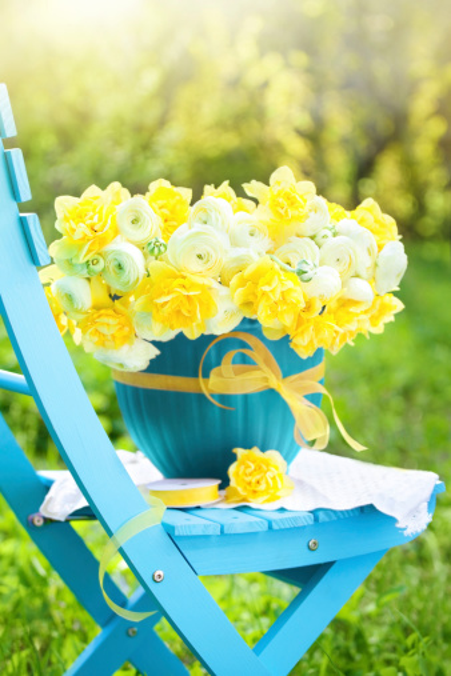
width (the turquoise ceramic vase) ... 0.7 feet
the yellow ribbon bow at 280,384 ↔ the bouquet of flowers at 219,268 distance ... 0.5 feet
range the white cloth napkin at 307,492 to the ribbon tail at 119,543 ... 0.8 feet
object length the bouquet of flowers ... 1.2 feet
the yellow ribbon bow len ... 0.6 feet
